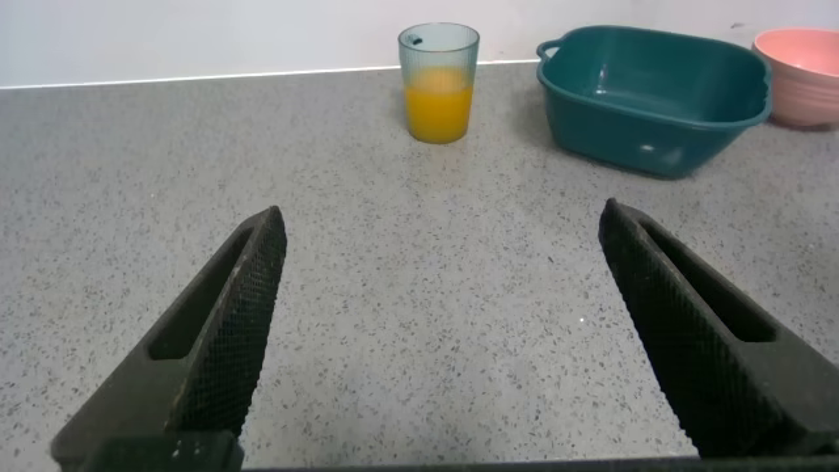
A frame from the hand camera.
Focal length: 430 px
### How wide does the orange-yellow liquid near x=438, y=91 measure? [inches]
2.7 inches

